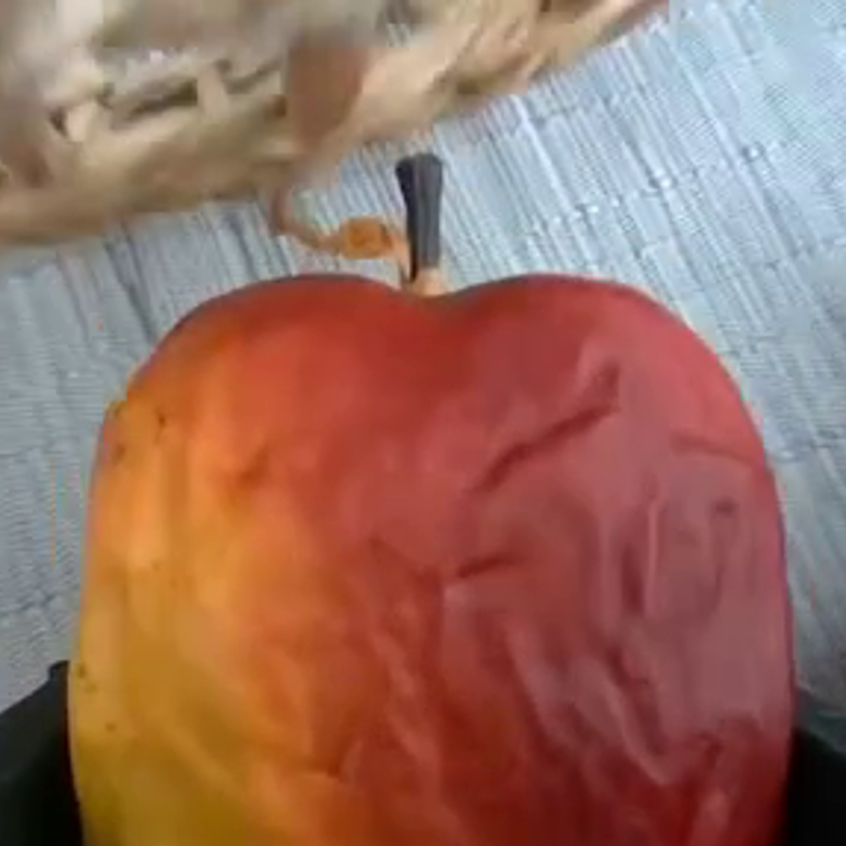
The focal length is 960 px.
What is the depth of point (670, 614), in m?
0.075
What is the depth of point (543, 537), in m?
0.072
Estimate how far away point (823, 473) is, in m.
0.169
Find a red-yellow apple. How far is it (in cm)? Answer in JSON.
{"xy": [425, 649], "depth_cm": 7.0}
